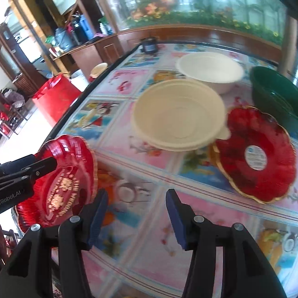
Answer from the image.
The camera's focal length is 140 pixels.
What's the camera depth reading for the cream bowl at (180, 119) in metres? A rough figure will do. Tell me briefly.

Looks like 0.24 m.

Would you say the spot at pixel (49, 85) or the white bowl at (209, 68) is farther from the camera? Tell me briefly.

Looks like the spot at pixel (49, 85).

Is the spot at pixel (90, 111) nearer than 0.47 m to the camera or not?

yes

